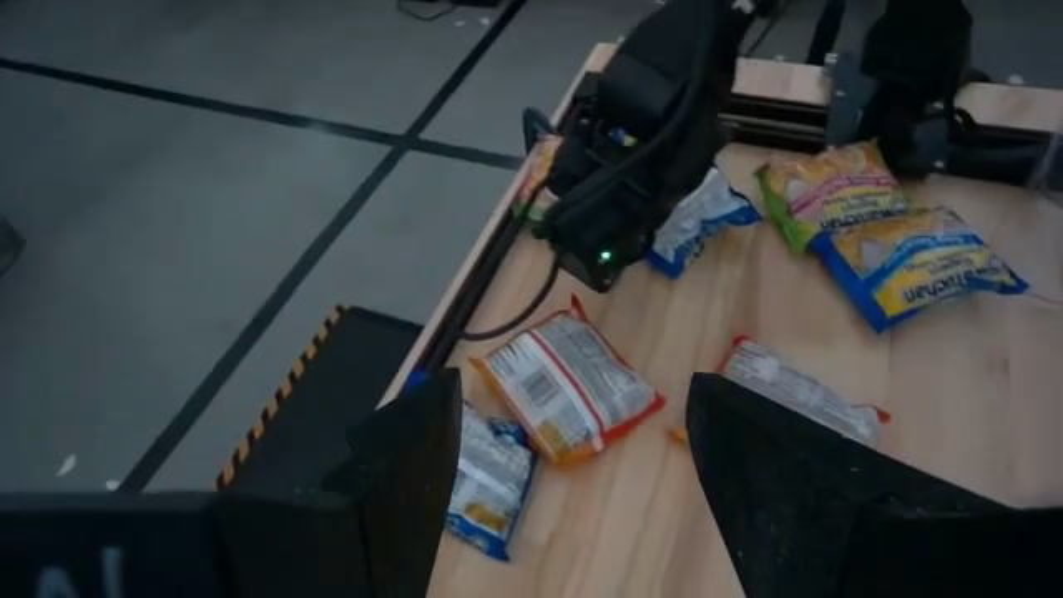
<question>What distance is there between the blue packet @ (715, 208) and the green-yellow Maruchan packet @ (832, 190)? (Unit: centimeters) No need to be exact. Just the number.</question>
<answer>13</answer>
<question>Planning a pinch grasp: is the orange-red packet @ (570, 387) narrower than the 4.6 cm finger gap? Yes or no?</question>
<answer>no</answer>
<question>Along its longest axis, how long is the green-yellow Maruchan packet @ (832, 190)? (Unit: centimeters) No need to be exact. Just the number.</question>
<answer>13</answer>
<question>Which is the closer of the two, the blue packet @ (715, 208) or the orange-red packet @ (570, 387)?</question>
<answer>orange-red packet</answer>
